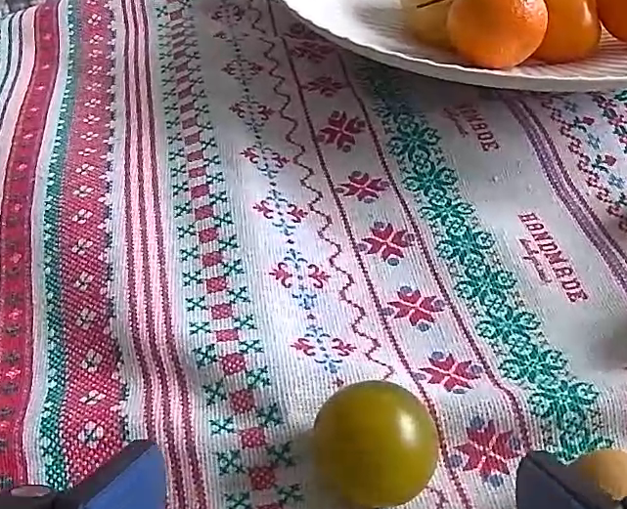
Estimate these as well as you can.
Which sits closer to the camera, point column 604, row 359 or point column 567, row 505, in this frame? -> Point column 567, row 505.
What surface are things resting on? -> They are on a white cloth with red, green and blue folk-style patterns.
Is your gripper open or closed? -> Open
Is the green tomato at column 377, row 445 or is point column 164, row 247 the farther one from the camera? -> Point column 164, row 247.
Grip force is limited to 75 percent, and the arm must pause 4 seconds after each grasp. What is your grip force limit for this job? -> 75 percent
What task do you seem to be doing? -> Picking up a round green fruit
what is distance of point column 466, row 122 to the camera -> 262mm.
the depth at point column 521, row 222? -> 234mm.
